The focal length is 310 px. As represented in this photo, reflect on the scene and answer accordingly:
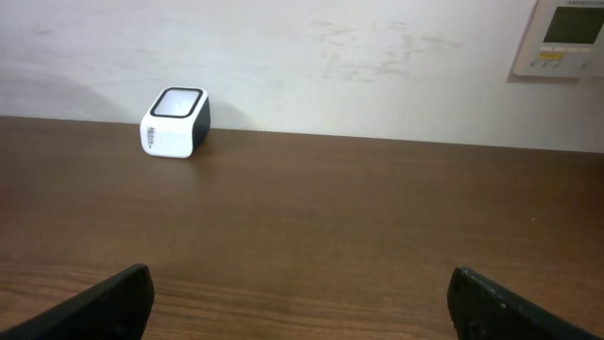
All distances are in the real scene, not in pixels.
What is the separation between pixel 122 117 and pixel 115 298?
0.677 metres

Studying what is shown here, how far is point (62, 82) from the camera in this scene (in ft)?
2.040

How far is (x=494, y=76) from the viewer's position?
0.557 meters

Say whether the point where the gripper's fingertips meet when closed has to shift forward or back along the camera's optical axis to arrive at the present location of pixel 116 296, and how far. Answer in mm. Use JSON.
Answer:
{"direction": "back", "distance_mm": 18}

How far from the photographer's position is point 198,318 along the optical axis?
10.40 inches

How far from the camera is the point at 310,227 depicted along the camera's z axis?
376 mm

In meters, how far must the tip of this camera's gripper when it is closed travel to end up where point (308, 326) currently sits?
0.195

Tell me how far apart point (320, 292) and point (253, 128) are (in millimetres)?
418

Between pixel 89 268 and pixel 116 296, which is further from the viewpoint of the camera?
pixel 89 268

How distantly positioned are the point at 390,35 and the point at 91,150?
1.849 ft

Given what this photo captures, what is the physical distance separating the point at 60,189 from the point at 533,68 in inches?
31.28

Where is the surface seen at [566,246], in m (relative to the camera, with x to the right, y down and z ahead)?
(0.319, 0.093, 0.361)

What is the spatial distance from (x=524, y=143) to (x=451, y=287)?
668mm

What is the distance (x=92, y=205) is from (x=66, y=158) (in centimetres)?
17.2

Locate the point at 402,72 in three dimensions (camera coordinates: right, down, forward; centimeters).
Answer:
(19.1, -17.9, 56.5)

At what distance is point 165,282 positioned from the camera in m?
0.296

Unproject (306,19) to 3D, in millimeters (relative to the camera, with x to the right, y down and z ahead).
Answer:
(12, -261, 534)

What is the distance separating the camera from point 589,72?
1.771ft

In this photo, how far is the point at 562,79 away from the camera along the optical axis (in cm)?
55.2

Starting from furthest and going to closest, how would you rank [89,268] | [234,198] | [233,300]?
[234,198], [89,268], [233,300]

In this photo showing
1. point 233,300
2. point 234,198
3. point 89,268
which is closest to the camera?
point 233,300

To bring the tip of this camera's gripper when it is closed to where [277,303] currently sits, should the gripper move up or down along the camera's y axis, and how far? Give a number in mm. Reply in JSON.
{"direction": "down", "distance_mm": 89}

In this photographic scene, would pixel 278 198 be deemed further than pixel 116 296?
Yes

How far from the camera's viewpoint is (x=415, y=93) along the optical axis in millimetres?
583

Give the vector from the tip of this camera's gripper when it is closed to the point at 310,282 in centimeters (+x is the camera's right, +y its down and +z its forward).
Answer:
(1.1, 7.8, 20.7)

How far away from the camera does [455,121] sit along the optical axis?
603 millimetres

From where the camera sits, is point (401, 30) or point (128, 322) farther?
point (401, 30)
